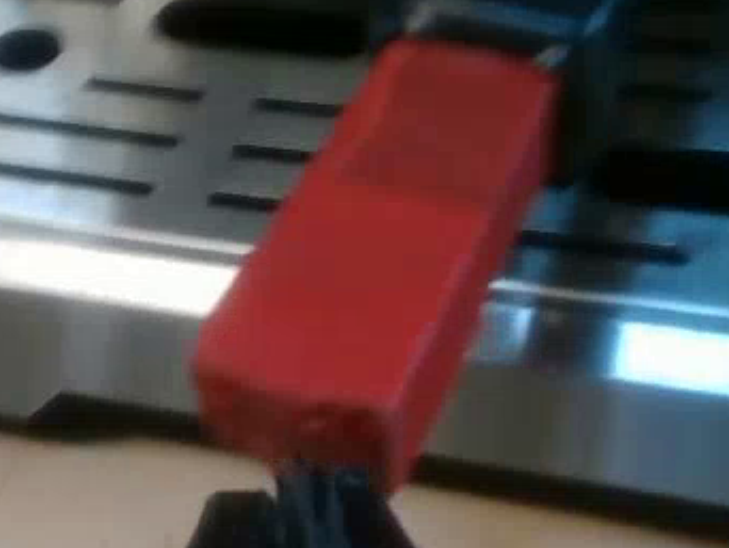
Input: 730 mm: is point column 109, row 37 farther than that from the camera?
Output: no
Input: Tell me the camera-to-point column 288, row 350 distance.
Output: 121 mm
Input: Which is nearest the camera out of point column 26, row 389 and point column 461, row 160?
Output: point column 461, row 160
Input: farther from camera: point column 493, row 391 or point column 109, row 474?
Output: point column 109, row 474
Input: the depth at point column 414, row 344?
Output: 120 mm
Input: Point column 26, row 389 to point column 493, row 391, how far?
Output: 105 mm
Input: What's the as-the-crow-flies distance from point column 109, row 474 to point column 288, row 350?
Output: 185 mm
